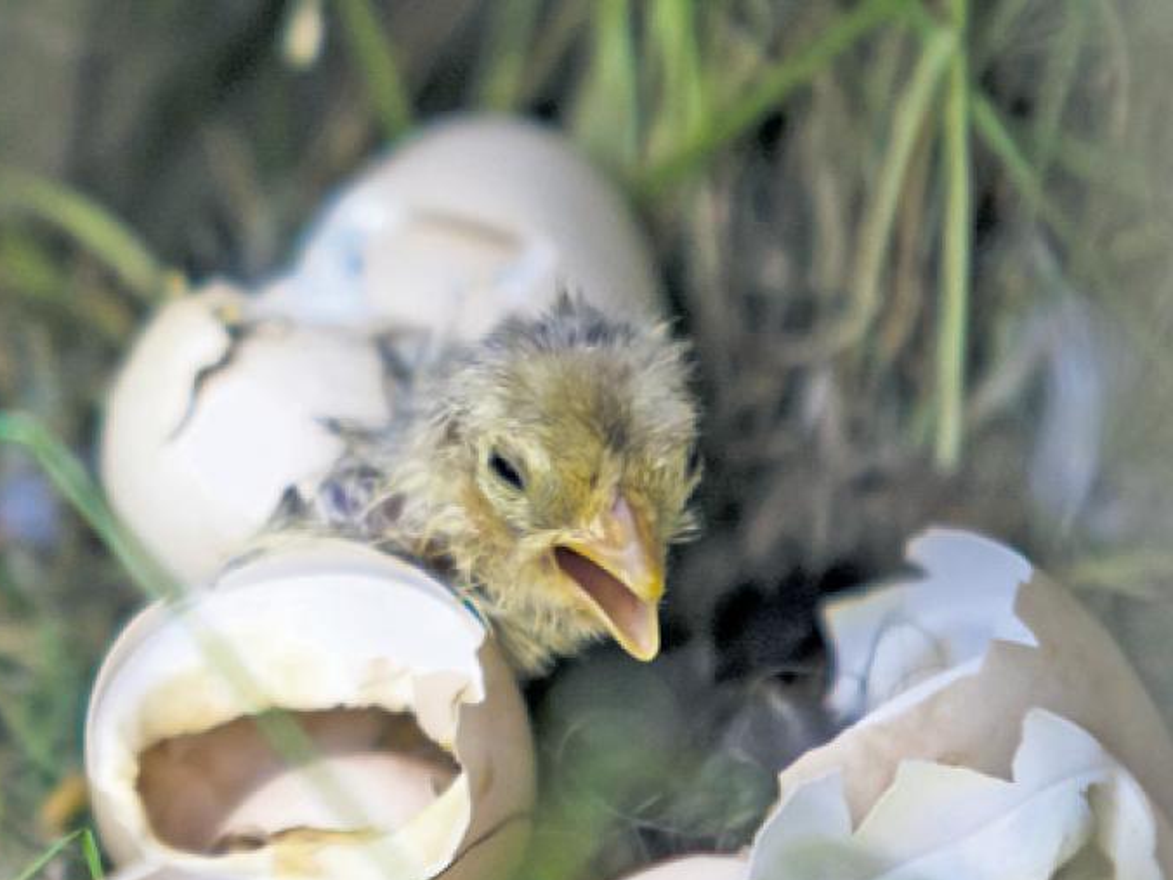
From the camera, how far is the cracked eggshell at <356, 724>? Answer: Maybe 22.9 cm.
